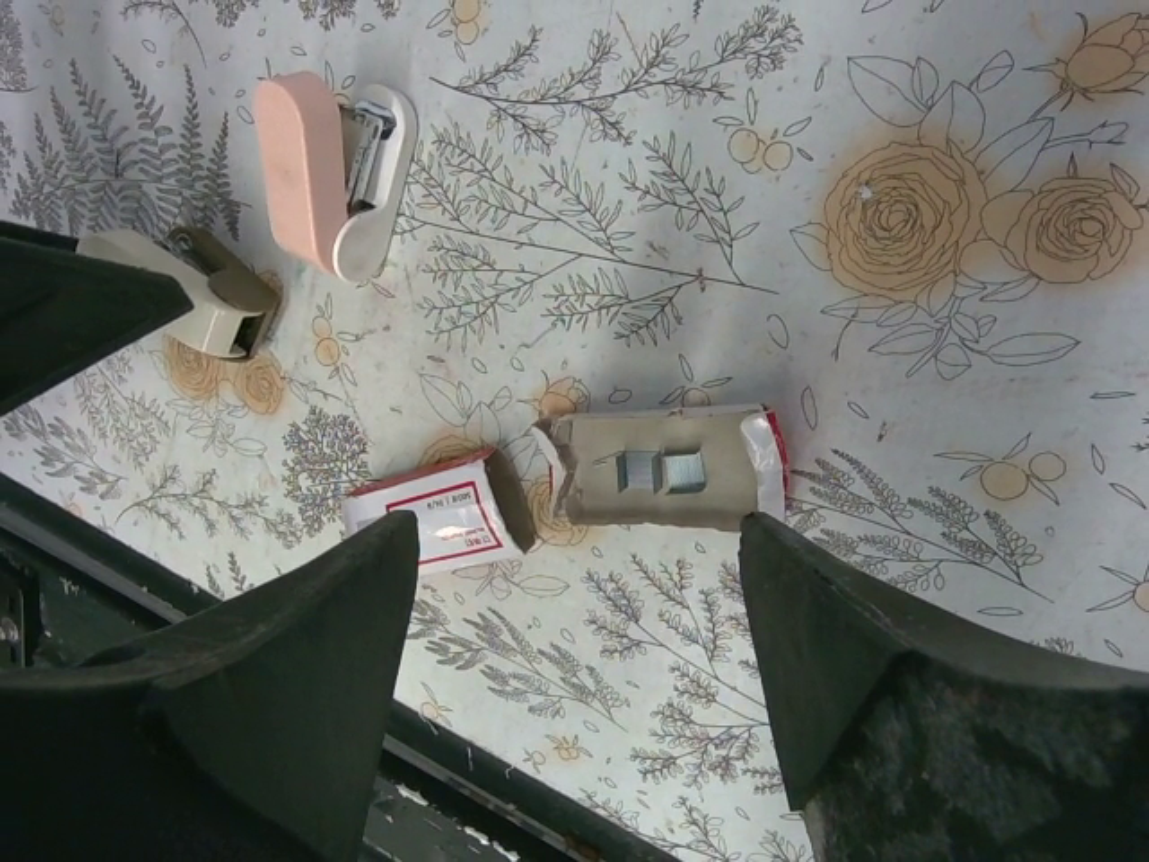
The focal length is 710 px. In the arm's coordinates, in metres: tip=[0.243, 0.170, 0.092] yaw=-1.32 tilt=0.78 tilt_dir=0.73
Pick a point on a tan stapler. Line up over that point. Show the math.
Tan stapler: pixel (237, 304)
Where the gripper would land: (691, 448)
Error right in the picture ≈ -0.172 m
Error up in the picture ≈ 0.046 m
Picture right, in the arm's axes = (cos(yaw), sin(yaw)) = (cos(-1.32), sin(-1.32)) = (0.248, -0.969)
Picture up, in the arm's axes = (-sin(yaw), cos(yaw)) = (0.969, 0.248)
Move = error right × picture right + error up × picture up = -0.172 × (0.248, -0.969) + 0.046 × (0.969, 0.248) = (0.002, 0.178) m
Goal = tip + move = (0.243, 0.170) + (0.002, 0.178) = (0.245, 0.348) m
Length of the move = √(0.002² + 0.178²) = 0.178 m
Lined up before moving (within 0.02 m)? 0.178 ≥ 0.02, so no
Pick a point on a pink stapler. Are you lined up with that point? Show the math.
Pink stapler: pixel (336, 162)
Where the gripper would land: (691, 448)
Error right in the picture ≈ -0.107 m
Error up in the picture ≈ 0.090 m
Picture right, in the arm's axes = (cos(yaw), sin(yaw)) = (cos(-1.32), sin(-1.32)) = (0.248, -0.969)
Picture up, in the arm's axes = (-sin(yaw), cos(yaw)) = (0.969, 0.248)
Move = error right × picture right + error up × picture up = -0.107 × (0.248, -0.969) + 0.090 × (0.969, 0.248) = (0.061, 0.126) m
Goal = tip + move = (0.243, 0.170) + (0.061, 0.126) = (0.304, 0.296) m
Length of the move = √(0.061² + 0.126²) = 0.140 m
Lined up (within 0.02 m)? 0.140 ≥ 0.02, so no
